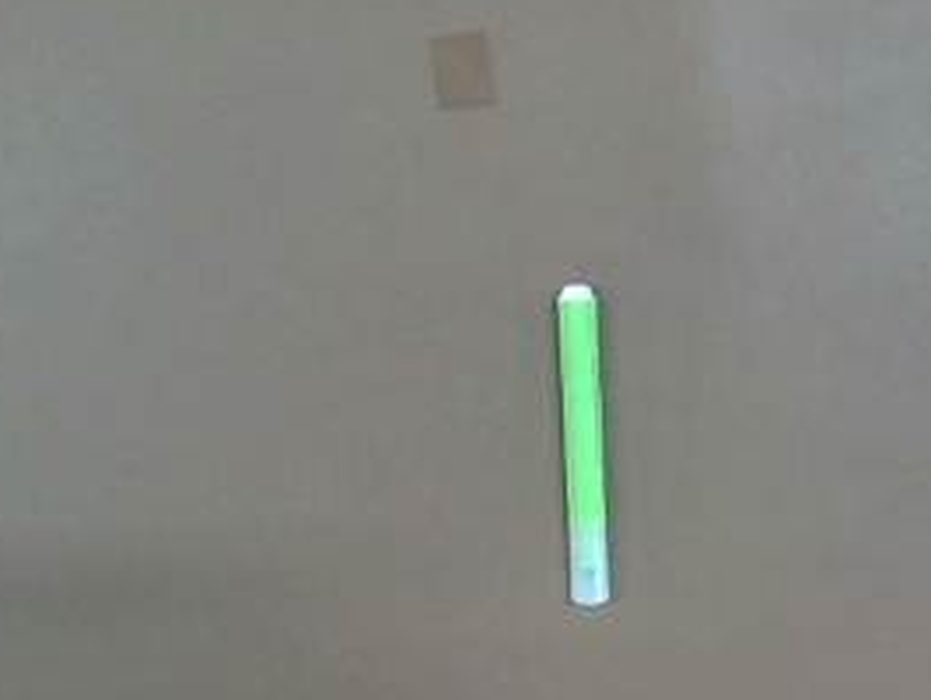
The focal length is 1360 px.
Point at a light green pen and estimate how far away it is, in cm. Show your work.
Location: (575, 302)
Endpoints: (575, 284), (591, 603)
Span in pixels = √((591 - 575)² + (603 - 284)²) = 319 px
True span ≈ 13.3 cm
Depth = focal length · true span / span in pixels = 1360 · 13.3 / 319 = 56.7 cm
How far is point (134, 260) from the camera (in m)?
0.55
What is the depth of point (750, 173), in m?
0.56
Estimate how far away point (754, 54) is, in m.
0.55
